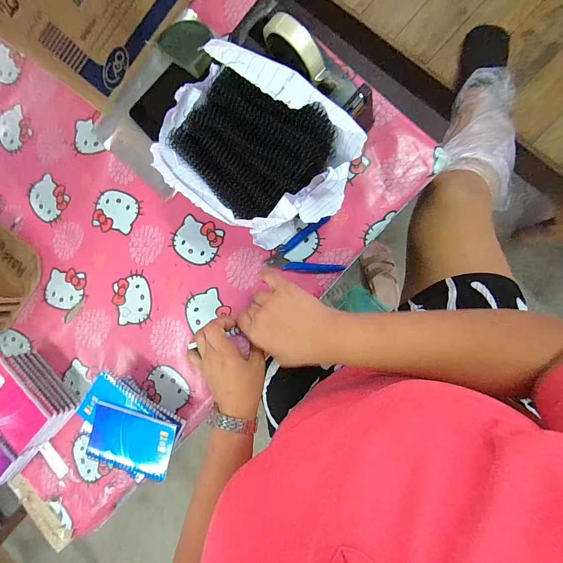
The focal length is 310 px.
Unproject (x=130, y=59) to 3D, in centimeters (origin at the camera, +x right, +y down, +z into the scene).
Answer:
(-24.0, -35.2, 48.5)

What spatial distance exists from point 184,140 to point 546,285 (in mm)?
1190

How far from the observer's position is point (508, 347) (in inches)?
10.84

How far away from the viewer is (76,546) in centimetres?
133.8

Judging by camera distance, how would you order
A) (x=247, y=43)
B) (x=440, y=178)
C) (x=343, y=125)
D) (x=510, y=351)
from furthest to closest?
(x=440, y=178) → (x=247, y=43) → (x=343, y=125) → (x=510, y=351)

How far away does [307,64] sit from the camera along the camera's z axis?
0.37 m

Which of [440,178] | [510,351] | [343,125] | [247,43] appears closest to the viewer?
[510,351]

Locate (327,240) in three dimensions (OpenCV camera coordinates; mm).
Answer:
(70, -62, 464)

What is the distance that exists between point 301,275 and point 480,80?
57.4 centimetres

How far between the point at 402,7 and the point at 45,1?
2.479ft

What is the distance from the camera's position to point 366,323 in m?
0.31

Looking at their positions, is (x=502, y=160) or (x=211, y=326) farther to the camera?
(x=502, y=160)

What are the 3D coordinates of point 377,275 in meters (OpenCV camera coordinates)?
(0.345, -0.022, 1.095)

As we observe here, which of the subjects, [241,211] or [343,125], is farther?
[241,211]

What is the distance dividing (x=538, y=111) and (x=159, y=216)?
0.87 m

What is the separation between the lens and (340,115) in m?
0.34

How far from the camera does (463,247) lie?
1.472 feet

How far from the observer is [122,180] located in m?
0.52

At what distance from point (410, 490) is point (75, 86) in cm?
63.0

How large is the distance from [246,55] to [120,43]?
251mm

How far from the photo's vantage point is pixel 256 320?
1.149ft

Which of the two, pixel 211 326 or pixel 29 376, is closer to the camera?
pixel 211 326

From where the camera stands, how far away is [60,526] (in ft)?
1.74
